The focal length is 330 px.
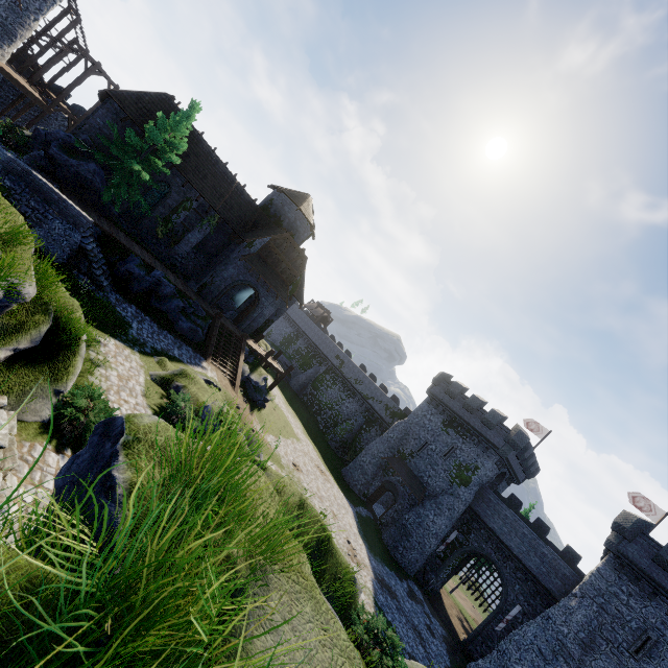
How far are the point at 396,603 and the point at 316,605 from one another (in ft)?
87.5

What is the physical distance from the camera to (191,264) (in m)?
28.6

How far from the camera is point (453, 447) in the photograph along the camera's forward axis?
1379 inches

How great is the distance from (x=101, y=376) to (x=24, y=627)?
1238 centimetres

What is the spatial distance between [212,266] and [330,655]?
96.4 ft

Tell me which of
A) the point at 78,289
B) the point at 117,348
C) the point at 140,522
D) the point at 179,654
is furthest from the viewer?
the point at 78,289

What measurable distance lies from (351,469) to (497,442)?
15.9 metres

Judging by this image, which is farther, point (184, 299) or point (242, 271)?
point (242, 271)

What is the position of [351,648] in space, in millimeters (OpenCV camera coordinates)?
(143, 2611, 2771)

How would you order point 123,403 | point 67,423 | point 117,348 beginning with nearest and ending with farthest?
point 67,423
point 123,403
point 117,348

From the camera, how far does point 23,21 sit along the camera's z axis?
88.5 ft

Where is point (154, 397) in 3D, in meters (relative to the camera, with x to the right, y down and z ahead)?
(-7.31, 2.58, 13.64)

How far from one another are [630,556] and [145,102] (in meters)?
46.9

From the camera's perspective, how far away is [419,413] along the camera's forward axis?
39.2 metres

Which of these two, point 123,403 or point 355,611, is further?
point 355,611

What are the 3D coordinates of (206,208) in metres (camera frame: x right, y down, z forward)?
(-10.47, -10.30, 27.36)

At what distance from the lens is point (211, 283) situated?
89.6 feet

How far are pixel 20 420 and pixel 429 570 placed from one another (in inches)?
1450

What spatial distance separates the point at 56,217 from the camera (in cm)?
1605

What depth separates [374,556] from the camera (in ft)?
88.5

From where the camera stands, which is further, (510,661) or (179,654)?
(510,661)

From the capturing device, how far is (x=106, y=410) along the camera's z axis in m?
9.00

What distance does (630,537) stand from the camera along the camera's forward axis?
2447 centimetres
